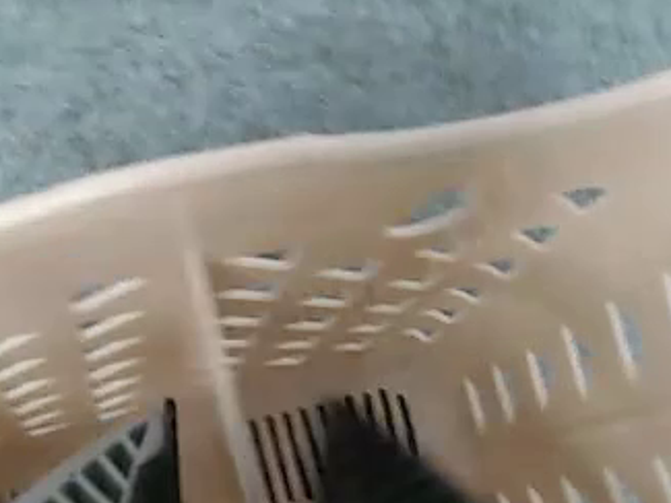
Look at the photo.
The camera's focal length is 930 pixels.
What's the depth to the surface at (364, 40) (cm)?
27.6 cm
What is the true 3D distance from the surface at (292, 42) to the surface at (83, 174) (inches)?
2.8 in
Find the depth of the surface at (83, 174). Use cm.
25.0 cm
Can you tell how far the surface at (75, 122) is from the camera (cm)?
25.4 cm
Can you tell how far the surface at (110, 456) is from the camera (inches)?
4.6 in
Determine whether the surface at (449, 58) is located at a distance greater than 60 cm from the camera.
nope
